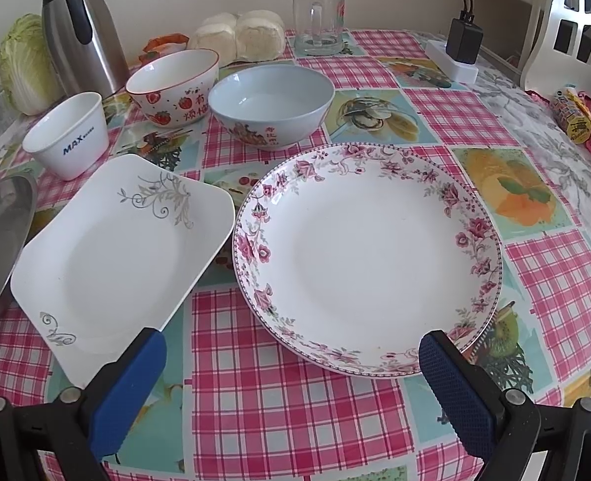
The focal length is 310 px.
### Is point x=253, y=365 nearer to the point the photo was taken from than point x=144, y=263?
yes

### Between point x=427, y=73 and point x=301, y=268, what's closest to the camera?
point x=301, y=268

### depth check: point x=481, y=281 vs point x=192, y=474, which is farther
point x=481, y=281

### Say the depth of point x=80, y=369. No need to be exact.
141 millimetres

